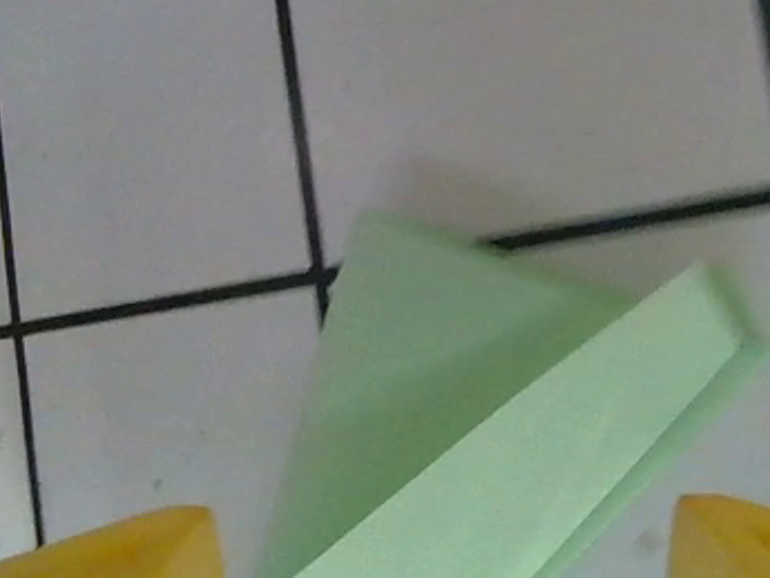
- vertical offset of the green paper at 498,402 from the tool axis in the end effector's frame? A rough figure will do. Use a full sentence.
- The TCP, moving up or down in gripper coordinates to center on the green paper at 498,402, needs to go 4 centimetres down.
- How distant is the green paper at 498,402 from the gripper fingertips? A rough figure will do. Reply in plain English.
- Straight-line range from the fingertips to the green paper at 498,402: 8 centimetres.
